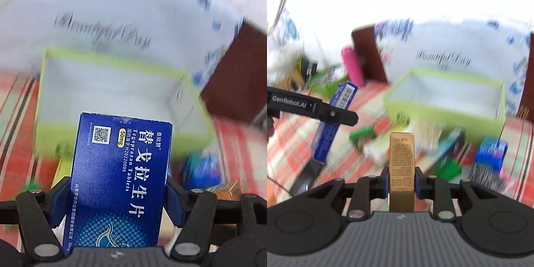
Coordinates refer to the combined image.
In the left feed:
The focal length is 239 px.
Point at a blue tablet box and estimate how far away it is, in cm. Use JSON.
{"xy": [120, 181], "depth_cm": 12.8}
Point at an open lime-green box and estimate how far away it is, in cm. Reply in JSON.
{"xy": [120, 88], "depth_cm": 46.9}
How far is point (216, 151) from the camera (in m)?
0.472
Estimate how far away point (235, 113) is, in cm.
55.7
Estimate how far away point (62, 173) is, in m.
0.317
